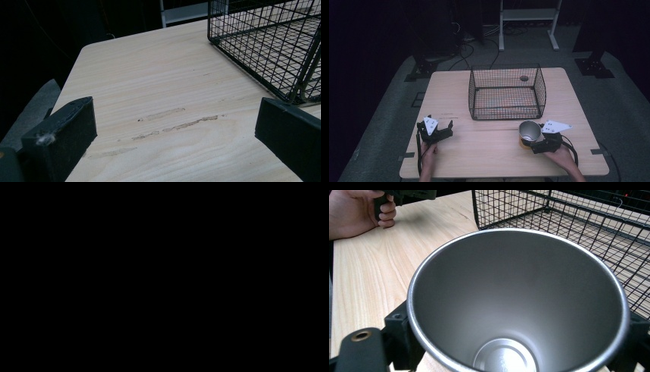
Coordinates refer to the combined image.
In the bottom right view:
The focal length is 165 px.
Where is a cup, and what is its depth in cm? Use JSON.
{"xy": [518, 304], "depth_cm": 11.8}
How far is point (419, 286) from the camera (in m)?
0.062
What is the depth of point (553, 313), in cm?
9.5
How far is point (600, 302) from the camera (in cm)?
6.2
